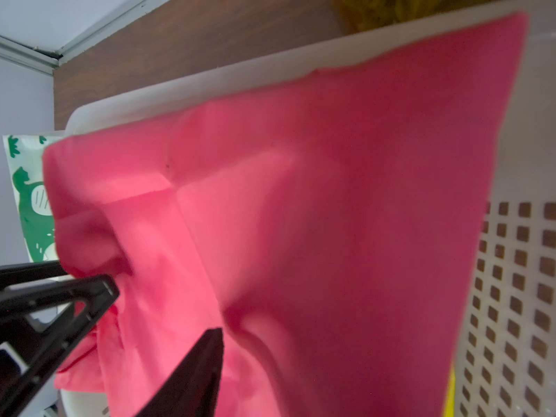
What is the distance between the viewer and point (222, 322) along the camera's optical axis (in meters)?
0.126

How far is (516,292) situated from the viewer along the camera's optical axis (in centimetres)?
11.8

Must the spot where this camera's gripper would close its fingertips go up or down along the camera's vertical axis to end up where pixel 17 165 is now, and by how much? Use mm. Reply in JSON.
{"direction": "up", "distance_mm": 111}

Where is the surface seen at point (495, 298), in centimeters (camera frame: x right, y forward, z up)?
(11.6, 13.0, -4.5)

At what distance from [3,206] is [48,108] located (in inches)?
8.52

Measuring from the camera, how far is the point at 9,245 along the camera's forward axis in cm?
45.7

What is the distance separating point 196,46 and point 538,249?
33.9 centimetres

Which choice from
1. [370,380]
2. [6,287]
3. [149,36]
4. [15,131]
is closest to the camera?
[370,380]

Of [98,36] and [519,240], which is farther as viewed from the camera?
[98,36]

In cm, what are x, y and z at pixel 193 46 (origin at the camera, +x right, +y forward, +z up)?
(-10.4, 28.1, 18.4)

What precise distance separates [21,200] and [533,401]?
0.562 metres

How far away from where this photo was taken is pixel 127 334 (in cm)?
15.6

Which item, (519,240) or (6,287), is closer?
(519,240)

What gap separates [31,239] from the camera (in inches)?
13.53

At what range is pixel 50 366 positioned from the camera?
4.36 inches

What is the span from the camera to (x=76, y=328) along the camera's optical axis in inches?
4.71

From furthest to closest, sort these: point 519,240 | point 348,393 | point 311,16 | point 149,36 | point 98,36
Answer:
point 98,36, point 149,36, point 311,16, point 519,240, point 348,393

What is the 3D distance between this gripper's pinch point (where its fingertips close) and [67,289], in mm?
113

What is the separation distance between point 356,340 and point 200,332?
9.3cm

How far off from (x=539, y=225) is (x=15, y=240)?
756mm

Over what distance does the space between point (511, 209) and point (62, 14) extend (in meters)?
0.588

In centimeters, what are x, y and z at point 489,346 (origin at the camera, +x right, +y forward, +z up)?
(11.4, 13.1, -7.0)

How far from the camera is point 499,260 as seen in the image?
12.9cm

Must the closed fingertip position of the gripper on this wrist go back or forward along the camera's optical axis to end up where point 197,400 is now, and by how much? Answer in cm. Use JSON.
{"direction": "back", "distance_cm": 2.1}

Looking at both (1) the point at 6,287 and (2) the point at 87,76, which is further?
(2) the point at 87,76

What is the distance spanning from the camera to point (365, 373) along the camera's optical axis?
6.7 cm

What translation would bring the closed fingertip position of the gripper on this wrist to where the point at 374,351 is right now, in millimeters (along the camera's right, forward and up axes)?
(37, 0, -2)
